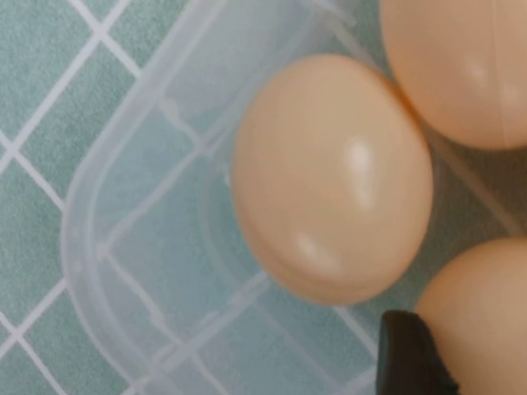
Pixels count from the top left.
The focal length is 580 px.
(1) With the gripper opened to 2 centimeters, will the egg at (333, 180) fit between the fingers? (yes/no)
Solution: no
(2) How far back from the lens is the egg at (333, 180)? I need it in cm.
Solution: It's about 10.4 centimeters away.
